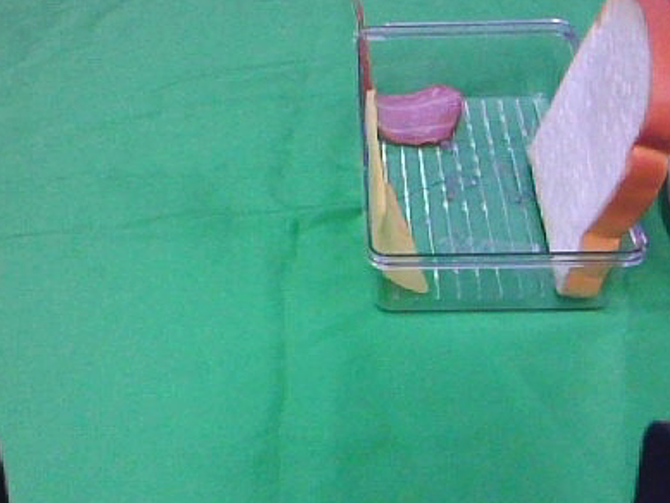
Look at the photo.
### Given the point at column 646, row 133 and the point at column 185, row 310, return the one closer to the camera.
the point at column 646, row 133

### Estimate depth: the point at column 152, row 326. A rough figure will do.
438 millimetres

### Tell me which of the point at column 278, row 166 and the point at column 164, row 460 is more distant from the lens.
the point at column 278, row 166

